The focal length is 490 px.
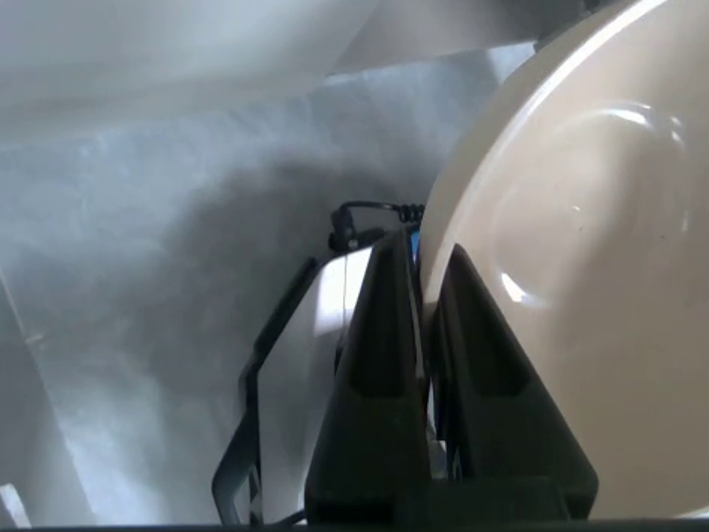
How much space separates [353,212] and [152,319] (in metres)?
0.370

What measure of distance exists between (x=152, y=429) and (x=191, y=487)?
0.452ft

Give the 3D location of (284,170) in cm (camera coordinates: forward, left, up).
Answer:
(77.0, 10.8, 15.0)

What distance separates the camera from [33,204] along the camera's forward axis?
657 millimetres

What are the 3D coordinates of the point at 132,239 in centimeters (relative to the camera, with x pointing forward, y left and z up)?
(71.2, 31.4, 3.8)

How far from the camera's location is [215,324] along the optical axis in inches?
30.82

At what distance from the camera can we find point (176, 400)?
790mm

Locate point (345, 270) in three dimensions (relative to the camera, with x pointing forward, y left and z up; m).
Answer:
(0.556, 0.009, -0.005)

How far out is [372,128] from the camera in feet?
2.658

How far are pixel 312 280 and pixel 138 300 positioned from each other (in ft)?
1.069

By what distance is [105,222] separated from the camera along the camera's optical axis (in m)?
0.694

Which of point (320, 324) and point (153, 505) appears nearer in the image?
point (320, 324)

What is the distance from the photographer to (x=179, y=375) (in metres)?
0.782

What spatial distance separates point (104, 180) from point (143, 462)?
44.8cm

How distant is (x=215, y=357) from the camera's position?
79.5 centimetres

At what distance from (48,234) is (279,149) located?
1.105ft

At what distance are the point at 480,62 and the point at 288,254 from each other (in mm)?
476

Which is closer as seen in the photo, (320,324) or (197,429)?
(320,324)

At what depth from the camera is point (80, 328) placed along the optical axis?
71.1 cm

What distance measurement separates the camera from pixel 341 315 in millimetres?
562

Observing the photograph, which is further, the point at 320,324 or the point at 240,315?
the point at 240,315
